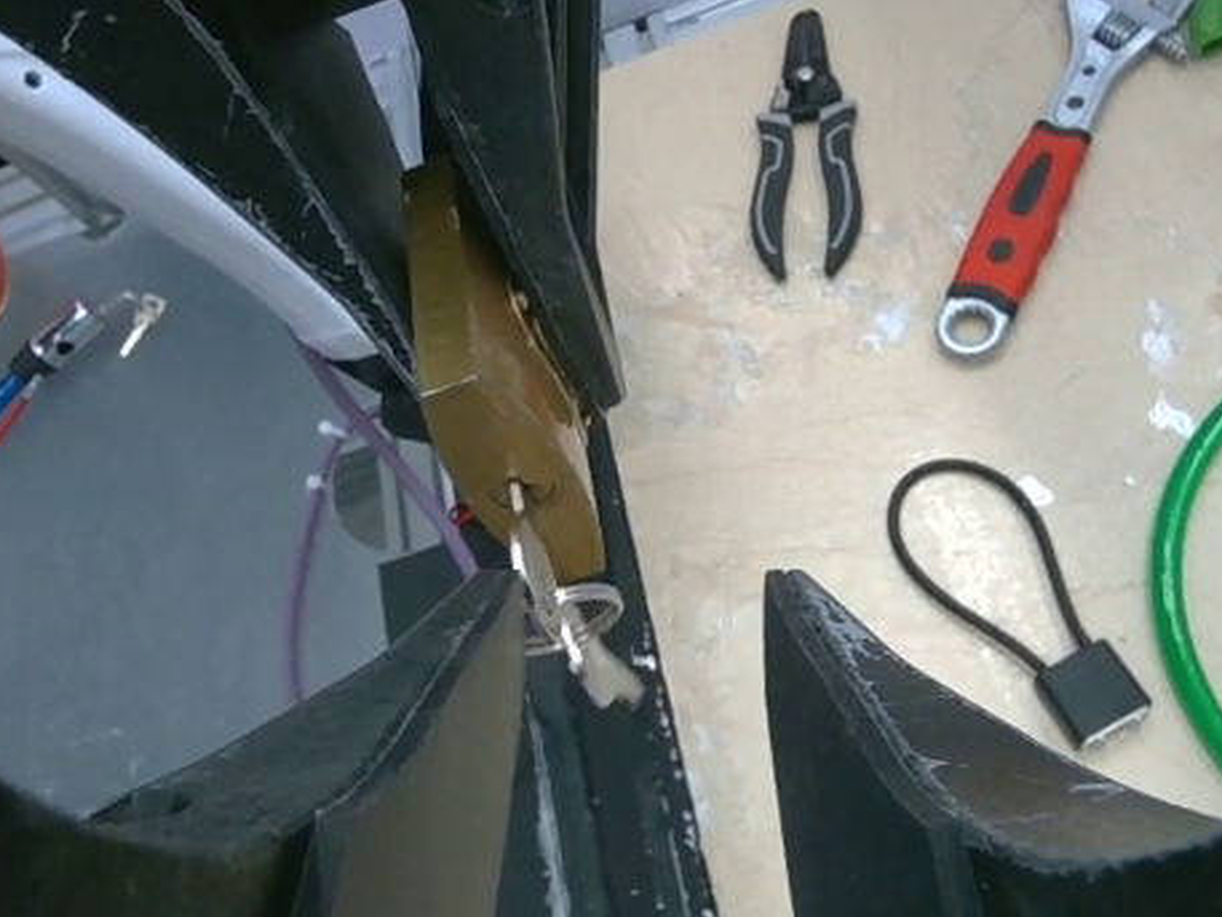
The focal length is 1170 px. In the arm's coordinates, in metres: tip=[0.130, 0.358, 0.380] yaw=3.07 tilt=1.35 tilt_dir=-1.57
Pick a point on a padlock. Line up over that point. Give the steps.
Padlock: pixel (493, 383)
Where the gripper would land: (915, 912)
Error right in the image ≈ -0.016 m
Error up in the image ≈ 0.027 m
Image right, in the arm's axes = (cos(yaw), sin(yaw)) = (cos(3.07), sin(3.07)) = (-0.997, 0.072)
Image up, in the arm's axes = (-sin(yaw), cos(yaw)) = (-0.072, -0.997)
Move = error right * image right + error up * image up = -0.016 * (-0.997, 0.072) + 0.027 * (-0.072, -0.997) = (0.014, -0.028) m
New position = tip + move = (0.130, 0.358) + (0.014, -0.028) = (0.144, 0.330) m
Length of the move = sqrt(0.014^2 + (-0.028)^2) = 0.031 m
Lined up before moving (within 0.02 m)? 0.031 >= 0.02, so no
